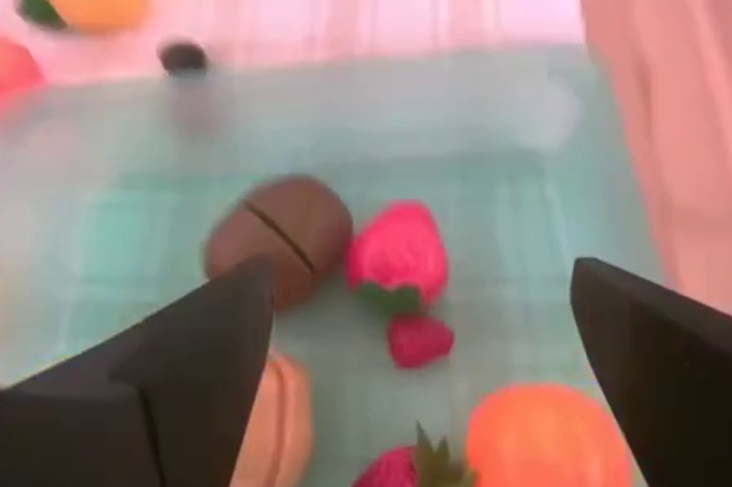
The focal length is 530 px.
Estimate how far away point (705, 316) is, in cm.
7.6
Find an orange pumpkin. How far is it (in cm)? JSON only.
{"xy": [548, 448], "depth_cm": 16.8}
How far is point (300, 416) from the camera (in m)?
0.190
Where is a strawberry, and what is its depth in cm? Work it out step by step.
Position in the image: (395, 254)
Opposite edges: (368, 299), (436, 223)
Apparent size = sqrt((436 - 368)**2 + (299 - 223)**2) = 102 px
Real size ~ 4.1 cm
Distance = focal length * real size / apparent size = 530 * 4.1 / 102 = 21.3 cm
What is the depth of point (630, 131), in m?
0.273
